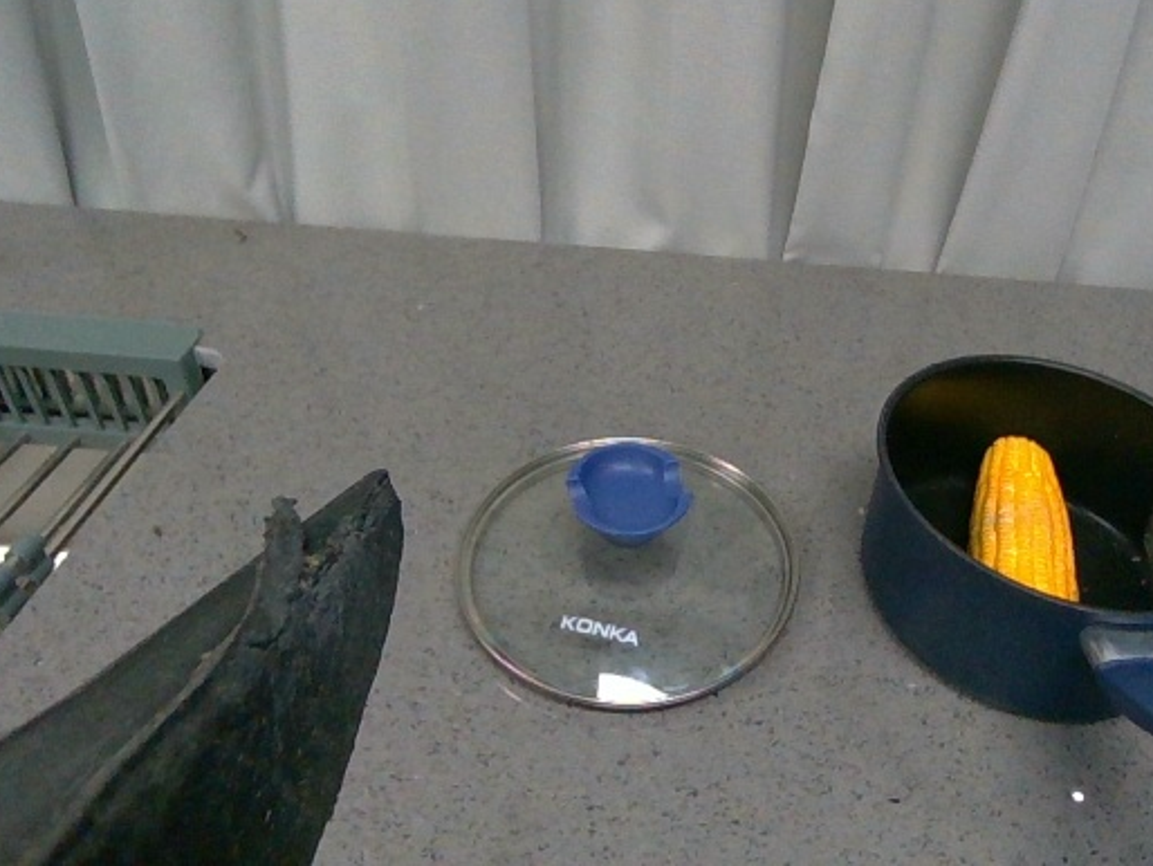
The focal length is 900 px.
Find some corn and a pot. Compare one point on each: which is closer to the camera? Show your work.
Corn: pixel (1017, 519), depth: about 42.3 cm
Pot: pixel (1032, 653), depth: about 36.6 cm
Comparison: 36.6 < 42.3
Answer: pot
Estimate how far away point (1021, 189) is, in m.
0.684
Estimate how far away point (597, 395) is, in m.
0.572
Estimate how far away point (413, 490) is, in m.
0.491
